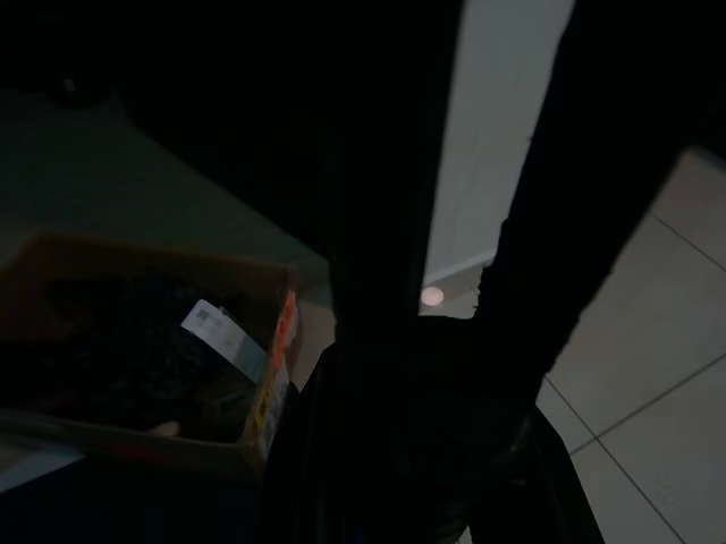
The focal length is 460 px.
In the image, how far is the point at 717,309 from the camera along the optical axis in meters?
0.896

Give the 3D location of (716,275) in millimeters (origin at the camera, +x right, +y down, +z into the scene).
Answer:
(738, 22, 952)

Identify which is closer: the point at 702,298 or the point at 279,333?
the point at 279,333

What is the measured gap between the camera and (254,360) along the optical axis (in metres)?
0.696

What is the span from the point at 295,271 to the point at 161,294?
0.628 feet

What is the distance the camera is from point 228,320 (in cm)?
67.6

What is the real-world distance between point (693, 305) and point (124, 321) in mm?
1021

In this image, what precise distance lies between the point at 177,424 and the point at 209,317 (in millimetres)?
148

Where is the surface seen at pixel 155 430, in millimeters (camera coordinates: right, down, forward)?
(-275, 219, 608)

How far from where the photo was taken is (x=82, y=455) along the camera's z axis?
643 mm

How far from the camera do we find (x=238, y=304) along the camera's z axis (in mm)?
747

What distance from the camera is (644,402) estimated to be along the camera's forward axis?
0.772 metres

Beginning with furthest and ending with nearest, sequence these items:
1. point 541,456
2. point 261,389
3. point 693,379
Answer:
point 693,379 > point 261,389 > point 541,456

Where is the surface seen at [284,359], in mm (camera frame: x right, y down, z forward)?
(-118, 141, 688)

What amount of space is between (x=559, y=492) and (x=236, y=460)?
1.856 ft

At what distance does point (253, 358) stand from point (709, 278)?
3.042ft

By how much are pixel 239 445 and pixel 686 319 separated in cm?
85.1

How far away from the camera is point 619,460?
2.327ft

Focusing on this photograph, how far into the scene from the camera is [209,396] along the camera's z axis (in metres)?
0.665

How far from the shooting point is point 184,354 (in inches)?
25.32

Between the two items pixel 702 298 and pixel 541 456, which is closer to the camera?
pixel 541 456

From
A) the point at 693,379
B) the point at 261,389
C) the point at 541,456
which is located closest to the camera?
the point at 541,456

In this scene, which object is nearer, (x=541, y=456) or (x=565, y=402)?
(x=541, y=456)
